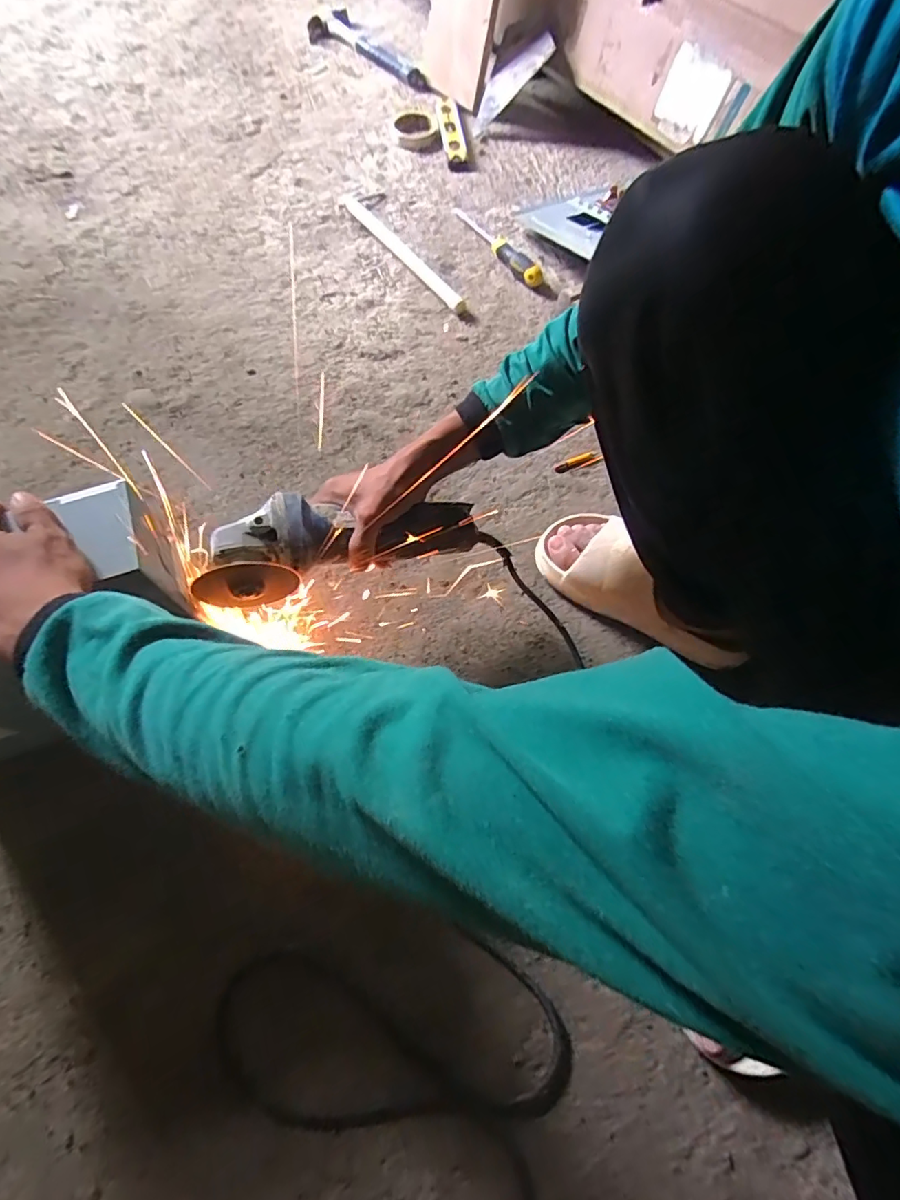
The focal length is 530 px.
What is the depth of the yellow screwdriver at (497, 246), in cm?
87.0
